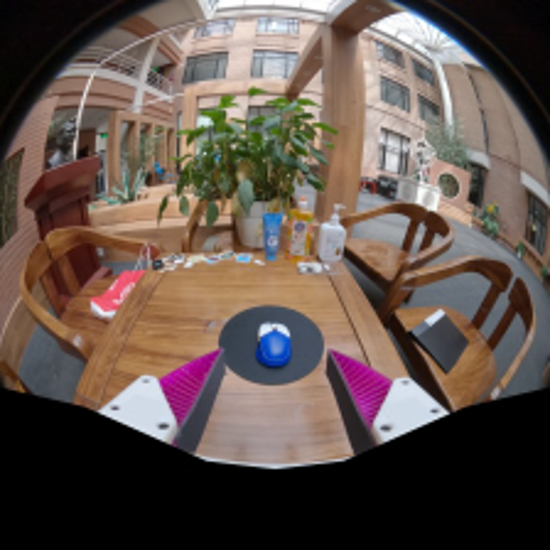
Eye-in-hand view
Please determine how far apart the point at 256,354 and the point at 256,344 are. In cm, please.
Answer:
Around 3.2cm.
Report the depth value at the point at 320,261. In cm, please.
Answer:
Around 73.9cm.
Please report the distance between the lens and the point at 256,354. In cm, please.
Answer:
Around 37.8cm.
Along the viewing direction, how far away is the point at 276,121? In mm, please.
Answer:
Around 794mm.
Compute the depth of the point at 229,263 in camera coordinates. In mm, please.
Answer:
Around 699mm.
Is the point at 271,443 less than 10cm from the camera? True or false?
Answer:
False.
